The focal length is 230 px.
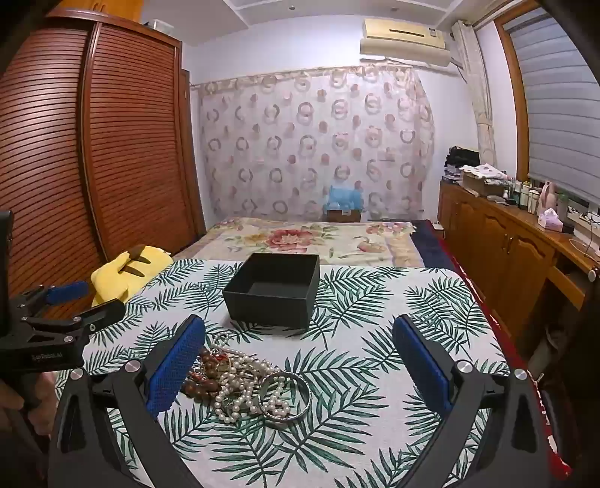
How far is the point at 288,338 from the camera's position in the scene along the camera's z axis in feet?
1.016

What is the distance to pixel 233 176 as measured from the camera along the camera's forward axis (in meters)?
2.211

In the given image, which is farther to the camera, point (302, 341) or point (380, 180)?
point (380, 180)

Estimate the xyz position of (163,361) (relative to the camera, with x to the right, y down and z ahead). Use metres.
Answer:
(-0.053, 0.042, 0.072)

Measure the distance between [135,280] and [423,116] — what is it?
7.947 ft

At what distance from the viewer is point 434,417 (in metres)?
0.169

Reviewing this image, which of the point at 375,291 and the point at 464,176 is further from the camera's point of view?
the point at 464,176

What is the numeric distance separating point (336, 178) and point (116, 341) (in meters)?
2.131

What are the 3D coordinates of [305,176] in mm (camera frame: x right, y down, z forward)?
(61, -738, 2133)

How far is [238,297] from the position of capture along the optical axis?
1.056 ft

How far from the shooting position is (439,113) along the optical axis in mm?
1604

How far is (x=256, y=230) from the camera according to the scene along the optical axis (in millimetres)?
1491

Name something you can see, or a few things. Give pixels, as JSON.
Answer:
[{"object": "silver bangle", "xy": [287, 394]}]

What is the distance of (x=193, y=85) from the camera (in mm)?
1818

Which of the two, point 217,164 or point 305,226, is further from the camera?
point 217,164

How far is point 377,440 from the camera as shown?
16.2 cm

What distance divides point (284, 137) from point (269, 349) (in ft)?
6.881

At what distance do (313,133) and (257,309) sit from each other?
2.026 metres
